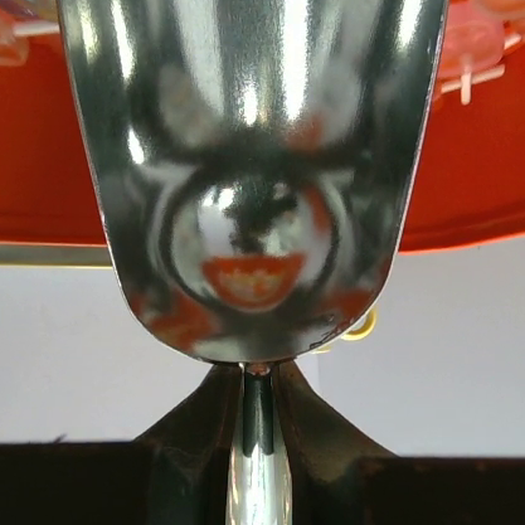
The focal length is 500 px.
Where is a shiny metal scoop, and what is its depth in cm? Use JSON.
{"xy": [254, 115], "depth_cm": 9.1}
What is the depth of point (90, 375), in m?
0.558
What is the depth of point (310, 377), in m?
0.764
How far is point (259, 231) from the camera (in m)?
0.102
